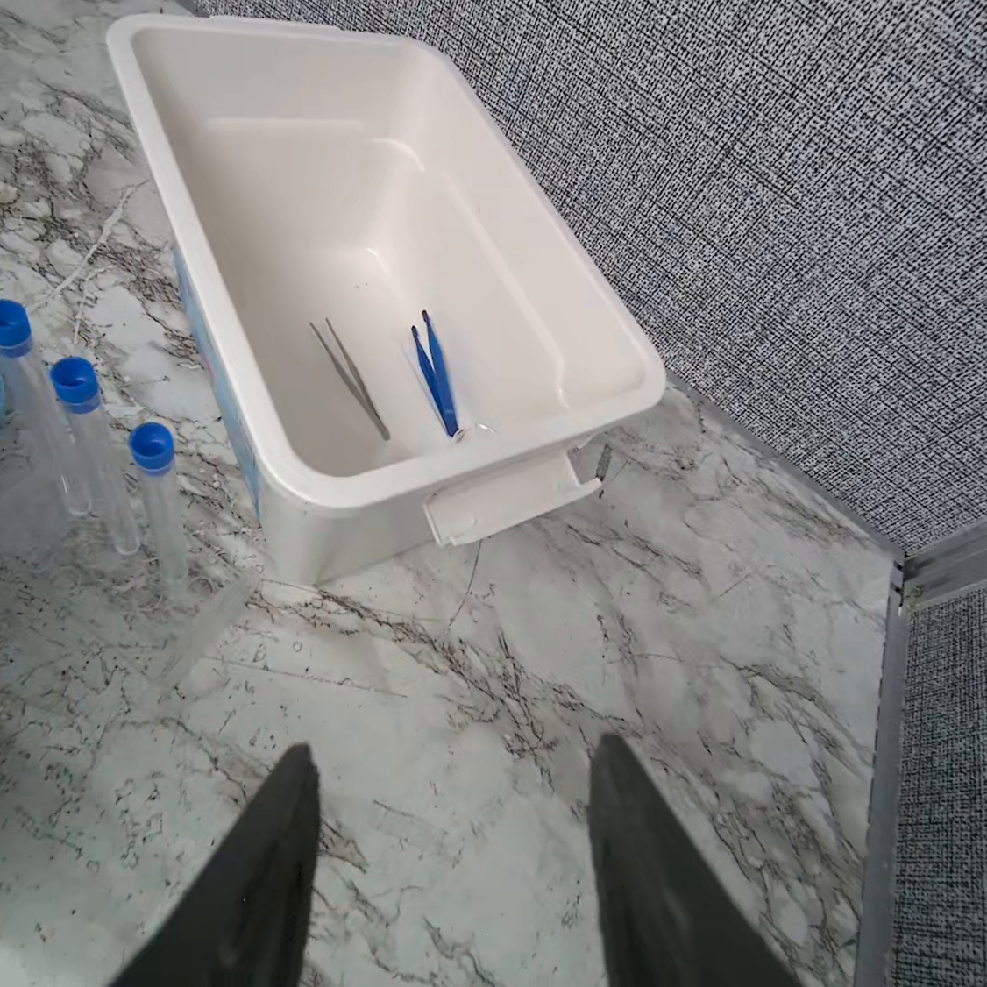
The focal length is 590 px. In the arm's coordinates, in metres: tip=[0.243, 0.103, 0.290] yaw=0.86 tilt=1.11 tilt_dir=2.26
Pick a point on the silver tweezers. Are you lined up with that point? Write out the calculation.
Silver tweezers: at (357, 382)
Going straight down, the gripper lands at: (269, 852)
Error right in the picture: about 0.020 m
Error up in the picture: about 0.300 m
Picture right, in the arm's axes = (cos(yaw), sin(yaw)) = (cos(0.86), sin(0.86)) = (0.652, 0.758)
Picture up, in the arm's axes = (-sin(yaw), cos(yaw)) = (-0.758, 0.652)
Move = error right * picture right + error up * picture up = 0.020 * (0.652, 0.758) + 0.300 * (-0.758, 0.652) = (-0.214, 0.211) m
Goal = tip + move = (0.243, 0.103) + (-0.214, 0.211) = (0.029, 0.314) m
Distance to move = sqrt((-0.214)^2 + 0.211^2) = 0.301 m
Lined up (within 0.02 m)? 0.301 >= 0.02, so no
